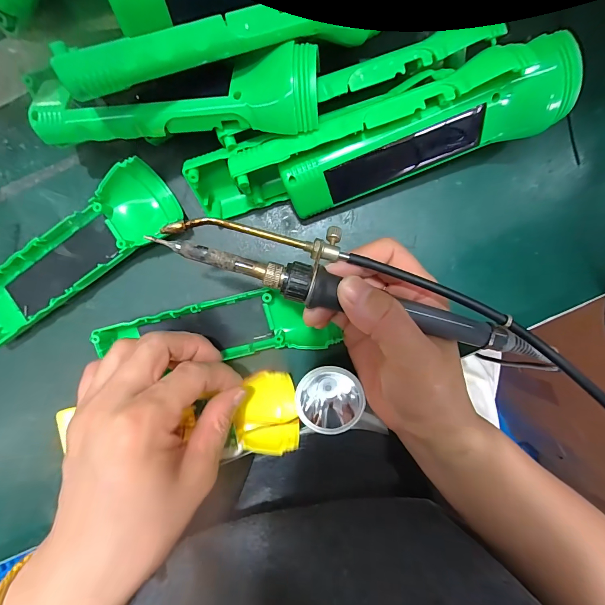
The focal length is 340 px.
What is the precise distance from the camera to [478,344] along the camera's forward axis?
17.8 cm

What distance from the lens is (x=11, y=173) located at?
0.243 meters

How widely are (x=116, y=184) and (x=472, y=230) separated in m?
0.245

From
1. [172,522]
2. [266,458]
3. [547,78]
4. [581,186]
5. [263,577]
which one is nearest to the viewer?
[172,522]

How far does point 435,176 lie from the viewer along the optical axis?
9.17 inches

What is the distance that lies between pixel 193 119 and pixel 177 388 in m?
0.145

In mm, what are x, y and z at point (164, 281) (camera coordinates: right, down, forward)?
(-100, -15, 244)

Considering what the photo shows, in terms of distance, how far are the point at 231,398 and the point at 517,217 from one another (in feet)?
0.742

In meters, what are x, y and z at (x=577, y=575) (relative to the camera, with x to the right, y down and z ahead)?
(0.160, 0.159, 0.196)

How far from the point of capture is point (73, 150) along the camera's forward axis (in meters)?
0.241

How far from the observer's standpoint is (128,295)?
24.5 cm

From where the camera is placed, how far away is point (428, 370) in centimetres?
16.3

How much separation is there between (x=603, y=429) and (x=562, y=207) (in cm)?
53.6

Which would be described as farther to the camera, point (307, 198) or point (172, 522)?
point (307, 198)

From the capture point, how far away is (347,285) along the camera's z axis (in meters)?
0.156

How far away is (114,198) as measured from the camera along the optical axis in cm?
22.8

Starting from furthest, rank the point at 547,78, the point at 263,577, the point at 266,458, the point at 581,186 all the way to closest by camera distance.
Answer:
the point at 266,458, the point at 581,186, the point at 263,577, the point at 547,78

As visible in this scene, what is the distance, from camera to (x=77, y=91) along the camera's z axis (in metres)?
0.155

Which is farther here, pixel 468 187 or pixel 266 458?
pixel 266 458

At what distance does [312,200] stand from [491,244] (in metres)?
0.131

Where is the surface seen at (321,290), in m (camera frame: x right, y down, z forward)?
(0.009, -0.006, 0.163)

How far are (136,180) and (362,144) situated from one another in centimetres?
15.0

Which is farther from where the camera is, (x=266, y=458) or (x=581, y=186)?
(x=266, y=458)
